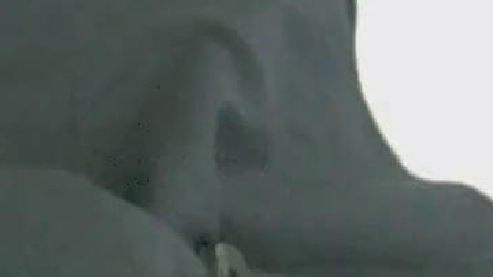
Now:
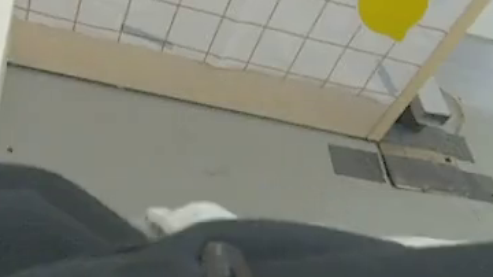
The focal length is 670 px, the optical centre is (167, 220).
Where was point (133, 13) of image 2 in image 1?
out of view
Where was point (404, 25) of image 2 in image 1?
out of view
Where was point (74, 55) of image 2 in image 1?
out of view
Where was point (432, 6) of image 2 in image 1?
out of view
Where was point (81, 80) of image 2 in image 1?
out of view
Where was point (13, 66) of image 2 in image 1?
out of view
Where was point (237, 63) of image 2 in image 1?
out of view
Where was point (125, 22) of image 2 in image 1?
out of view
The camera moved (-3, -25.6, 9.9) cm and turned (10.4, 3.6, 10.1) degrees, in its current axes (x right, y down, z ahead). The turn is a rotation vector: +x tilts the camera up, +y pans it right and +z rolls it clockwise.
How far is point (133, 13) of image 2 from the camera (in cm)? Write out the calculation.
Match in image 1: out of view, so can't triangulate
Depth by eye ≈ 70.0 cm
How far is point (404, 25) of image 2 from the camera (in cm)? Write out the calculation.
Match in image 1: out of view, so can't triangulate
Depth by eye ≈ 72.2 cm
